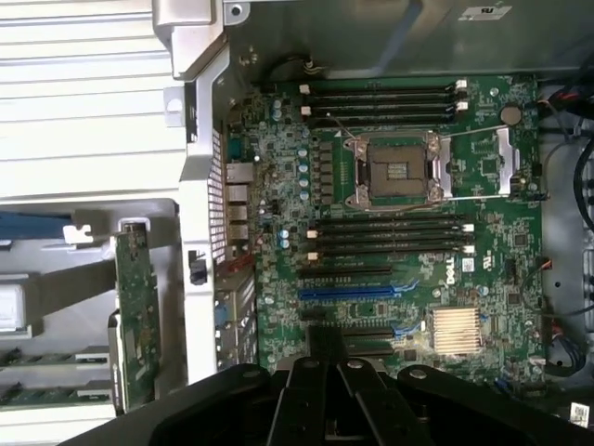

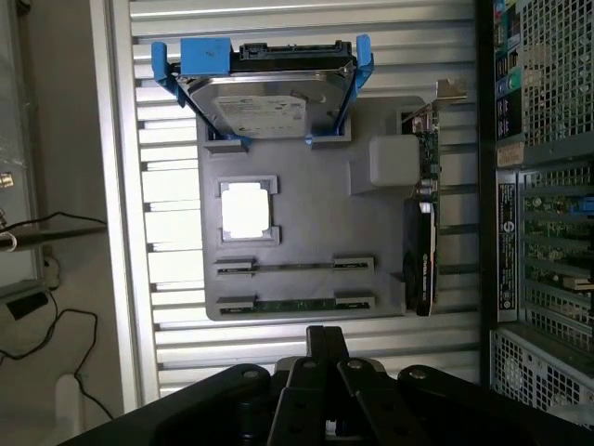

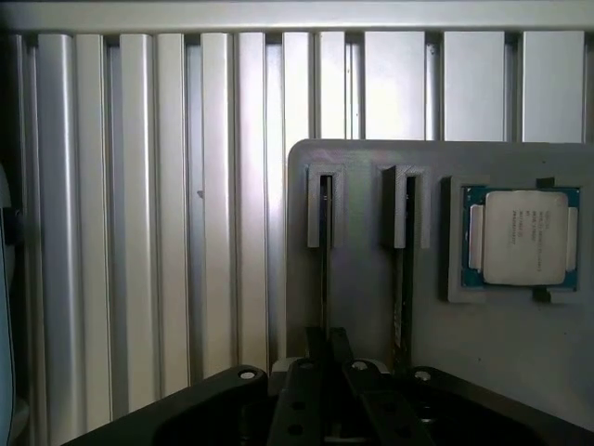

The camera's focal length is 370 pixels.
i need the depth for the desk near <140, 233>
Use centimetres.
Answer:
Roughly 18.4 cm
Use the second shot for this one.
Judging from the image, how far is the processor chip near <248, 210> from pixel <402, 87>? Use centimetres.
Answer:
Roughly 18.9 cm
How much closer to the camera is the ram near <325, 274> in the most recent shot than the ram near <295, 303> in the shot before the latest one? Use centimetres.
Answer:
17.6 cm
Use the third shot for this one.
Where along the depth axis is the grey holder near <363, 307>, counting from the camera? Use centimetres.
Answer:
Roughly 17.4 cm
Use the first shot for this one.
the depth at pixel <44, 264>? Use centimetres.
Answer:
Roughly 37.1 cm
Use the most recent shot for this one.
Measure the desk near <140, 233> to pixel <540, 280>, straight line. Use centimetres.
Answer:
Roughly 19.0 cm
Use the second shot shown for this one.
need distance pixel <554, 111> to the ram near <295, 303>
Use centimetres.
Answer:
Roughly 25.8 cm
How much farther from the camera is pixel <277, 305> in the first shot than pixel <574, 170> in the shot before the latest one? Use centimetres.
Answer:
9.5 cm
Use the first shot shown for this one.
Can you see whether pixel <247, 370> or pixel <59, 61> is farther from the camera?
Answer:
Pixel <59, 61>
